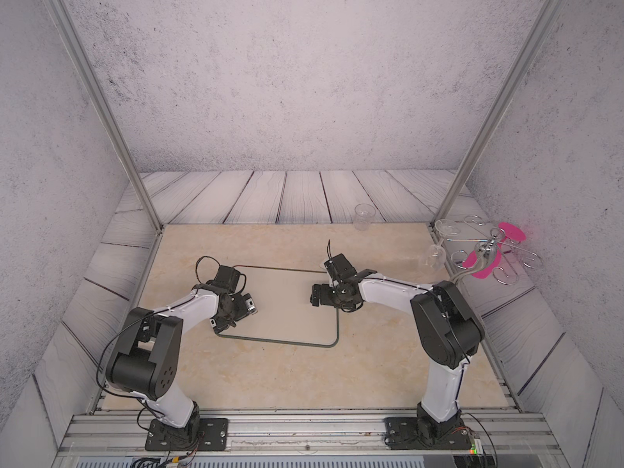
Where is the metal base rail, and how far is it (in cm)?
(495, 431), 75.7 cm
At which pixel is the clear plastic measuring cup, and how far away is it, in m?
(364, 212), 1.221 m
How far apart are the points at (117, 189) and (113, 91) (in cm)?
29.9
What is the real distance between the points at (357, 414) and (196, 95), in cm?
102.4
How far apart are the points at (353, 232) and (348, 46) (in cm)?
65.4
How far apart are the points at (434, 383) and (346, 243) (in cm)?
65.1
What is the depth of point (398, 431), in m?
0.742
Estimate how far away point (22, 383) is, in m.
0.623
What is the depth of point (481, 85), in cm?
86.3
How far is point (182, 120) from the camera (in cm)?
94.0
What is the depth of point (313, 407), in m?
0.802
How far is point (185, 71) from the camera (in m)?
0.836
